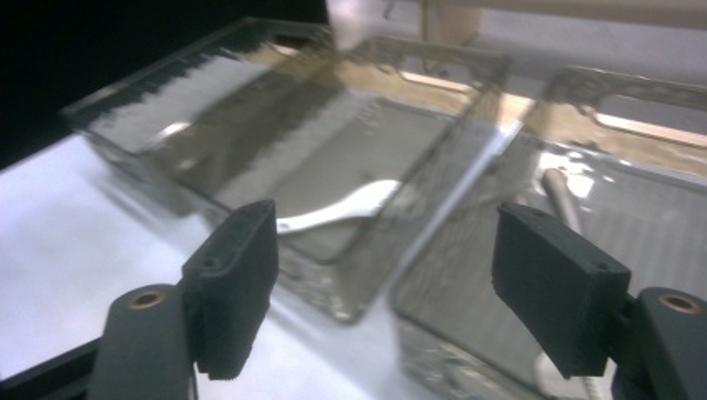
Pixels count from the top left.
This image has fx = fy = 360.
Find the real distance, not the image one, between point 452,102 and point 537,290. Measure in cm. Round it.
33 centimeters
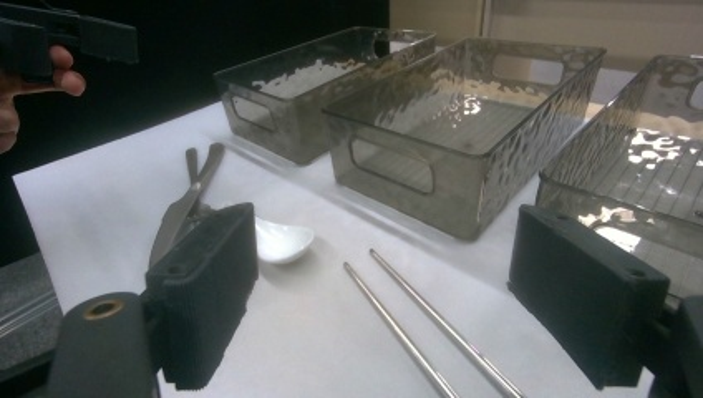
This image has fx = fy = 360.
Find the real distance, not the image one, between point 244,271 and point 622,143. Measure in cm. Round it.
40 centimeters
